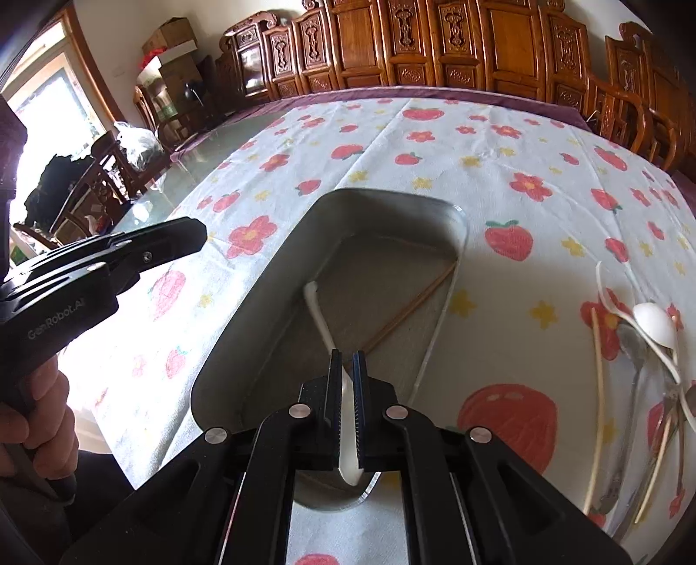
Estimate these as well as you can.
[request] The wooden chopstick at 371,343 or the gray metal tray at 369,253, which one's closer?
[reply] the wooden chopstick
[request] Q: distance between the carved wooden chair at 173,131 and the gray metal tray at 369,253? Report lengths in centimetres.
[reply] 171.3 cm
